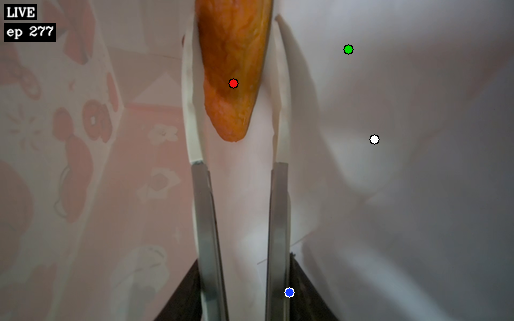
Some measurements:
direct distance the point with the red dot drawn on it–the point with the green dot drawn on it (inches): 2.9
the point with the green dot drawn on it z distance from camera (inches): 3.1
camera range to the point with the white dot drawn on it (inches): 3.2
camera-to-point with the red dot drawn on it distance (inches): 5.1
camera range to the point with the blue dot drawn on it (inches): 3.1
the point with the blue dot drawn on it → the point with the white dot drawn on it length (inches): 2.9
